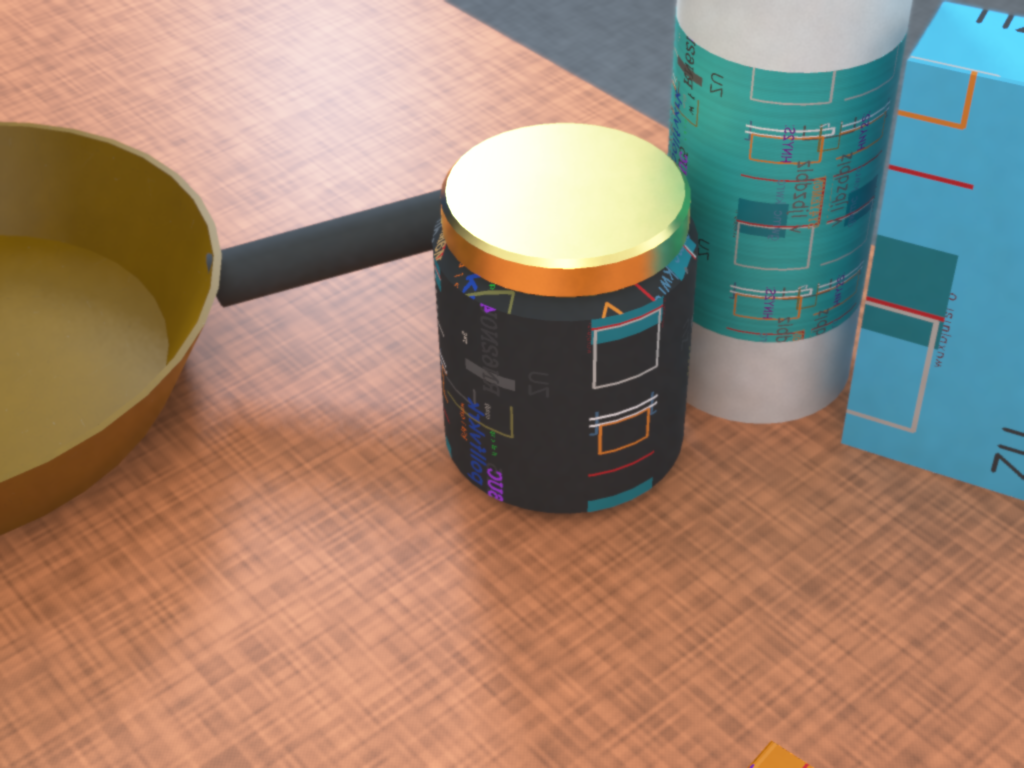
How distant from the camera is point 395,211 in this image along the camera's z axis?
58.6 cm

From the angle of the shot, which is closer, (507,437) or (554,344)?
(554,344)

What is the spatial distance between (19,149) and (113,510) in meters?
0.198

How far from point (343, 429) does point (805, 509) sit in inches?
6.85

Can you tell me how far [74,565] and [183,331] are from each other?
0.351ft

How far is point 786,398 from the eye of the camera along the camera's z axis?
1.871 feet

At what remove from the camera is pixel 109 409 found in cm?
58.5

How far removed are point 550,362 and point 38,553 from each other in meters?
0.195

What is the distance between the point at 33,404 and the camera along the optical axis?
0.588 m

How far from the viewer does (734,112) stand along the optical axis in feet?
1.624

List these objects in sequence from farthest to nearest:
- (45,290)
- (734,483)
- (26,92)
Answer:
(26,92) > (45,290) > (734,483)

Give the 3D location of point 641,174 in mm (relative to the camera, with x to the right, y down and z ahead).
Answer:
(43, -69, 503)

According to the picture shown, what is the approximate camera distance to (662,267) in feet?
1.595

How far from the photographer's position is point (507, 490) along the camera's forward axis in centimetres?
53.6

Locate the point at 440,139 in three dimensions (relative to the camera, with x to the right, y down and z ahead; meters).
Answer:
(-0.034, -0.117, 0.730)

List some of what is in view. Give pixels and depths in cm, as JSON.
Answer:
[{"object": "jar", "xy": [565, 315], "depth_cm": 47.9}]

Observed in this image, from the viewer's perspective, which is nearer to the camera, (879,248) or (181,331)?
(879,248)

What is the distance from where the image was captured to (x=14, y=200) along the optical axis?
668 mm
